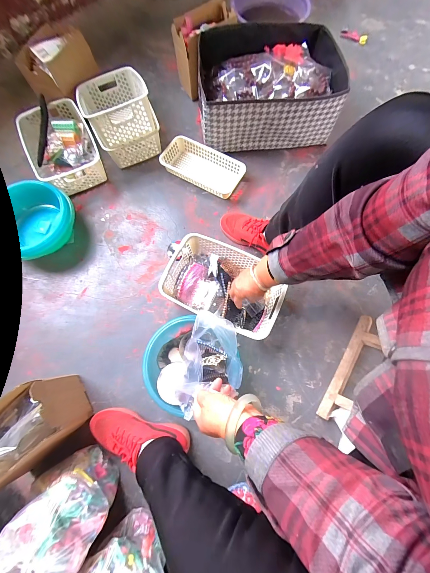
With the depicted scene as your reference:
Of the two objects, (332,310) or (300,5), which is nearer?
(332,310)

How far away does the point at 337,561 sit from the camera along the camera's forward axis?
0.629 feet

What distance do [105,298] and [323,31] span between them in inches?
41.50

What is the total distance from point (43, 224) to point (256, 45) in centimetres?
90.3

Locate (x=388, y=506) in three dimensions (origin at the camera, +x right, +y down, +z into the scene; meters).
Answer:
(0.146, 0.185, 0.201)

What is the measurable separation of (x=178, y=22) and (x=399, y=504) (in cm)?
125.5

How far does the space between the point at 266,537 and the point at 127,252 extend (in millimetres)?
693

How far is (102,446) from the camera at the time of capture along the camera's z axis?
551 mm

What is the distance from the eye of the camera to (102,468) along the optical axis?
53.6 centimetres

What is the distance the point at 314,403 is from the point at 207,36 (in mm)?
1119

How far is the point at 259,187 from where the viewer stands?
2.597 ft

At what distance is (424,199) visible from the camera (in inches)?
7.88

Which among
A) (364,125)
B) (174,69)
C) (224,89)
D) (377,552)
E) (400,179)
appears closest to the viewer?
(377,552)

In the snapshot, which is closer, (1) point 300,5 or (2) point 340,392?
(2) point 340,392

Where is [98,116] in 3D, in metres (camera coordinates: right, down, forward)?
(-0.319, -0.467, 0.657)

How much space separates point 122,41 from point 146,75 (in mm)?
260

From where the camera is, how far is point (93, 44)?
1036mm

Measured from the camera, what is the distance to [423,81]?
93.1cm

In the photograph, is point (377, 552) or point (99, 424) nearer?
point (377, 552)

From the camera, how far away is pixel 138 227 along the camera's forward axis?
29.99 inches

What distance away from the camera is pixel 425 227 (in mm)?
213

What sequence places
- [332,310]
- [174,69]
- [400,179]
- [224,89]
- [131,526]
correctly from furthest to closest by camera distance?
[174,69]
[224,89]
[332,310]
[131,526]
[400,179]

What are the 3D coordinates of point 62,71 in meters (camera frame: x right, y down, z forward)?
(-0.502, -0.706, 0.786)
